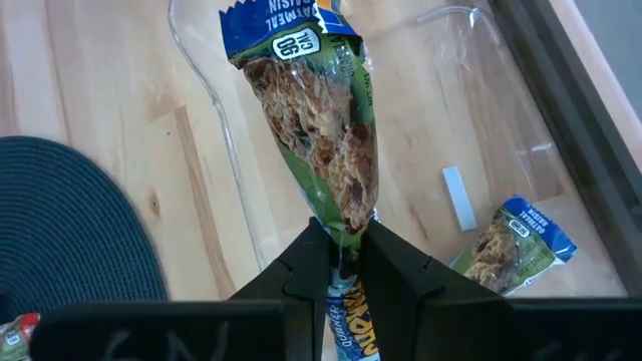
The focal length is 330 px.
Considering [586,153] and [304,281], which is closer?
[304,281]

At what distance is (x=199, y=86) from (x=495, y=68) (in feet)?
0.696

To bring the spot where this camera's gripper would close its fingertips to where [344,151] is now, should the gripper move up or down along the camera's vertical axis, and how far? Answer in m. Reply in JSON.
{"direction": "up", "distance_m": 0.025}

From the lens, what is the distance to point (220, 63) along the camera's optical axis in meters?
0.256

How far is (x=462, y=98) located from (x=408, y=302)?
0.172 m

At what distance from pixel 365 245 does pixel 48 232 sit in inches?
12.11

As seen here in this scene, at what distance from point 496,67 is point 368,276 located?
0.173 meters

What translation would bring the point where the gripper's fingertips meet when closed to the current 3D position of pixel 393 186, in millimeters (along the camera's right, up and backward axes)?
(37, 13, -100)

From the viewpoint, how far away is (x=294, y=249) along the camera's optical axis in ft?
0.261

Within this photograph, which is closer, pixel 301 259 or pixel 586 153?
pixel 301 259

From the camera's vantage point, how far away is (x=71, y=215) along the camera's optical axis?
272 millimetres

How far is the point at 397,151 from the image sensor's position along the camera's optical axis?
0.210 metres

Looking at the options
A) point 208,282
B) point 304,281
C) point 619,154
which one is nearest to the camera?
point 304,281

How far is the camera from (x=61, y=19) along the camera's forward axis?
311 millimetres

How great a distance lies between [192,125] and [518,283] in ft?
0.790

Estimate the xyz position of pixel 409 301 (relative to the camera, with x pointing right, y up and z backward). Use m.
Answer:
(0.018, -0.025, -0.065)

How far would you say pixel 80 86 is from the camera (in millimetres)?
293

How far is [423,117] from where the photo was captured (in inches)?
8.21

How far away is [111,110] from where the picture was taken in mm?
280

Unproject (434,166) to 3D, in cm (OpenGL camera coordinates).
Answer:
(7.2, 0.7, -20.3)

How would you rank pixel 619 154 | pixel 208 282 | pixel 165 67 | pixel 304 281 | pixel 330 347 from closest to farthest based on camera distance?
pixel 304 281 < pixel 619 154 < pixel 330 347 < pixel 208 282 < pixel 165 67

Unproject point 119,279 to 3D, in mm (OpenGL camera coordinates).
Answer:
(-155, -79, -251)

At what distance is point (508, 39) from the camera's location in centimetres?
19.9

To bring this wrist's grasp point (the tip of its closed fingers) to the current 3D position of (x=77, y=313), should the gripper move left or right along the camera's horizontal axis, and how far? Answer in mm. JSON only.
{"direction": "left", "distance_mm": 35}

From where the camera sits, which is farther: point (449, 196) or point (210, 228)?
point (210, 228)

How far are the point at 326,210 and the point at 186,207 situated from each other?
7.58 inches

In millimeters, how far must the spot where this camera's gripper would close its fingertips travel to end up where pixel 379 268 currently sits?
27
